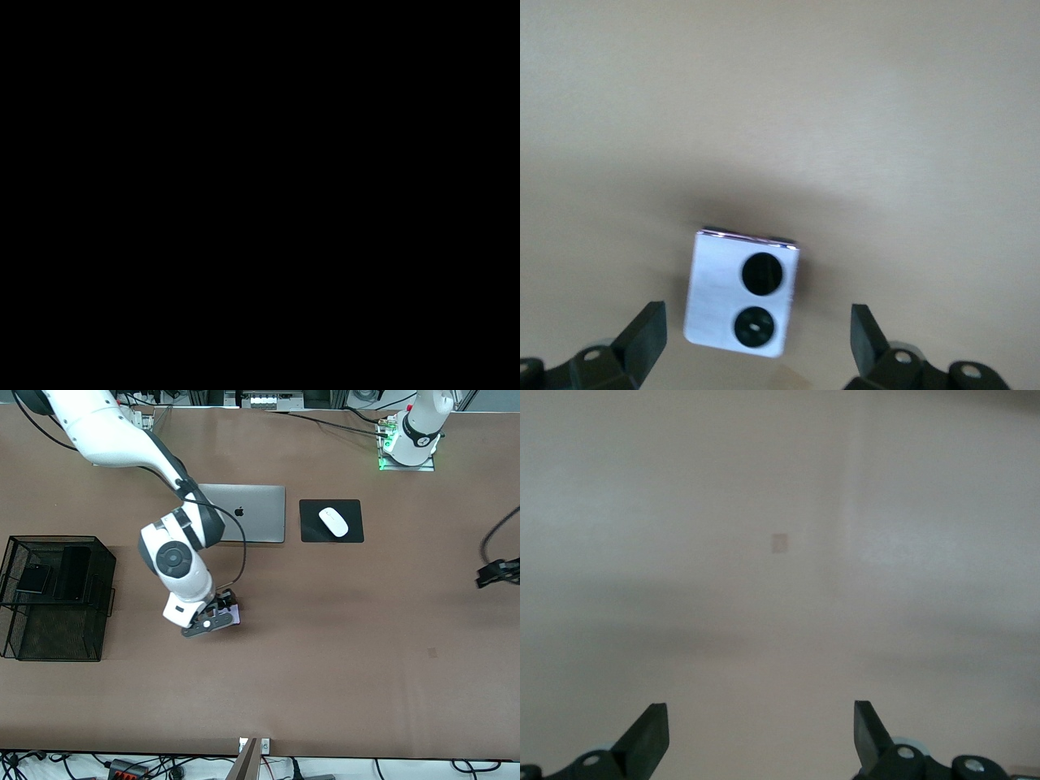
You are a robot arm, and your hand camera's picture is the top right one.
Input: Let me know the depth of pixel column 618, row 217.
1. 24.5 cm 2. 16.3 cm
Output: 1
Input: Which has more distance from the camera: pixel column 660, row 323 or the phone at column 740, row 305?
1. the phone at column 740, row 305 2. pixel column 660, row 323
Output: 1
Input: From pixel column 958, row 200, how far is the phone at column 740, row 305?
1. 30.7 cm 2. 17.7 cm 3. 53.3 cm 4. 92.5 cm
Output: 2
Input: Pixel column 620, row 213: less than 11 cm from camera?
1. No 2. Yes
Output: 1
